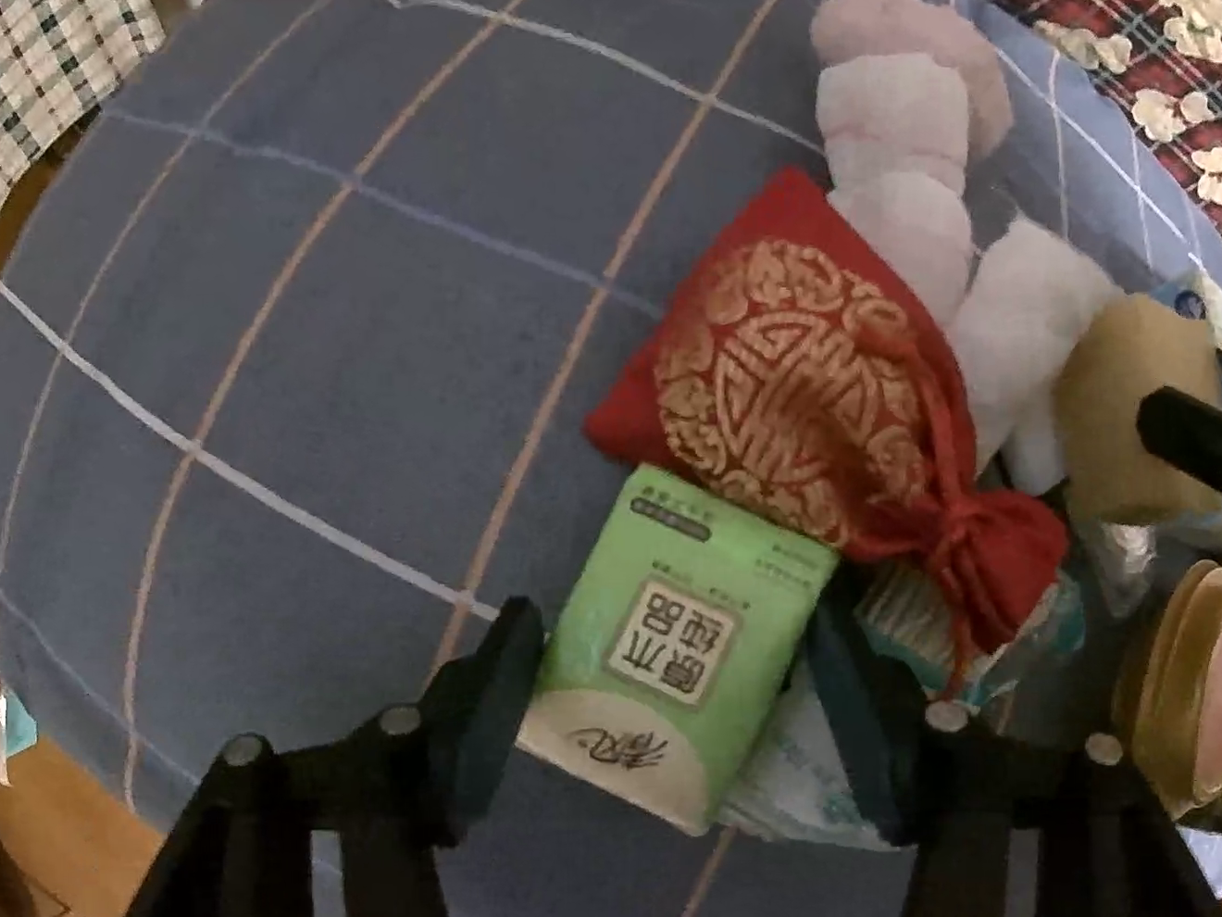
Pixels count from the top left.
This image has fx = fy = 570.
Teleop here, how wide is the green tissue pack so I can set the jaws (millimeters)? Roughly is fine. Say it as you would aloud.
forty-six millimetres

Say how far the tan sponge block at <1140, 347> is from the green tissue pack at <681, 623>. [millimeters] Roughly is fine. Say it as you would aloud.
one hundred forty-three millimetres

